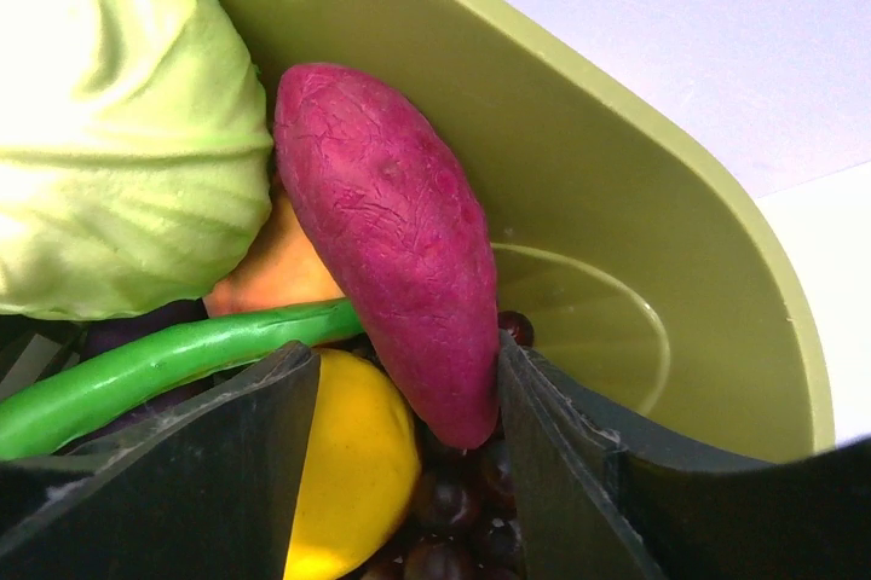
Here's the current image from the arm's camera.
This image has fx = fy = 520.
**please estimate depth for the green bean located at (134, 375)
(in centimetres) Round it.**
Its depth is about 14 centimetres.

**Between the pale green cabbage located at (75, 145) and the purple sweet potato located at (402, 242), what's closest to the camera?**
The pale green cabbage, I think.

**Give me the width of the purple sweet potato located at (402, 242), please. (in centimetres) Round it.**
4 centimetres, roughly.

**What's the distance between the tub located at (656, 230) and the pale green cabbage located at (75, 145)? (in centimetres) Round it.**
14 centimetres or so.

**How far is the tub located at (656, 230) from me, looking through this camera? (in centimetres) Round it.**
Around 14 centimetres.

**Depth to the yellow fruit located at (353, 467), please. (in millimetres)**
Close to 150 millimetres.

